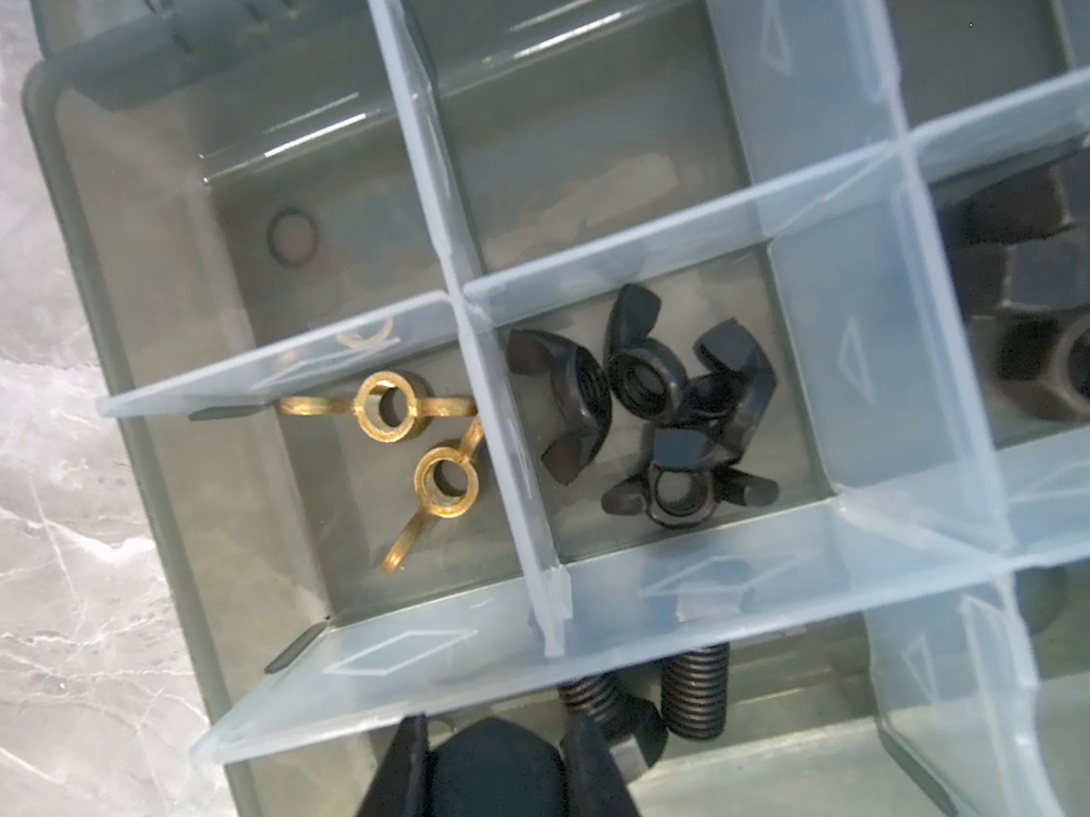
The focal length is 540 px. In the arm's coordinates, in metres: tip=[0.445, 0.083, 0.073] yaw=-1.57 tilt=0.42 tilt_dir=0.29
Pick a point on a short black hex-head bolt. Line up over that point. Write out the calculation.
Short black hex-head bolt: pixel (496, 801)
Spot straight below the gripper: (504, 747)
Gap right in the picture ≈ 0.001 m
Gap up in the picture ≈ 0.004 m
Picture right, in the arm's axes = (cos(yaw), sin(yaw)) = (cos(-1.57), sin(-1.57)) = (0.001, -1.000)
Picture up, in the arm's axes = (-sin(yaw), cos(yaw)) = (1.000, 0.001)
Move = gap right × picture right + gap up × picture up = 0.001 × (0.001, -1.000) + 0.004 × (1.000, 0.001) = (0.004, -0.001) m
New position = tip + move = (0.445, 0.083) + (0.004, -0.001) = (0.449, 0.082) m
Length of the move = √(0.004² + (-0.001)²) = 0.004 m
Lined up before moving (within 0.02 m)? 0.004 < 0.02, so yes
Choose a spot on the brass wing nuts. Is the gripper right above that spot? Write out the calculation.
Brass wing nuts: pixel (367, 424)
Spot straight below the gripper: (504, 747)
Gap right in the picture ≈ -0.042 m
Gap up in the picture ≈ 0.052 m
Picture right, in the arm's axes = (cos(yaw), sin(yaw)) = (cos(-1.57), sin(-1.57)) = (0.001, -1.000)
Picture up, in the arm's axes = (-sin(yaw), cos(yaw)) = (1.000, 0.001)
Move = gap right × picture right + gap up × picture up = -0.042 × (0.001, -1.000) + 0.052 × (1.000, 0.001) = (0.052, 0.042) m
New position = tip + move = (0.445, 0.083) + (0.052, 0.042) = (0.497, 0.125) m
Length of the move = √(0.052² + 0.042²) = 0.067 m
Lined up (within 0.02 m)? 0.067 ≥ 0.02, so no
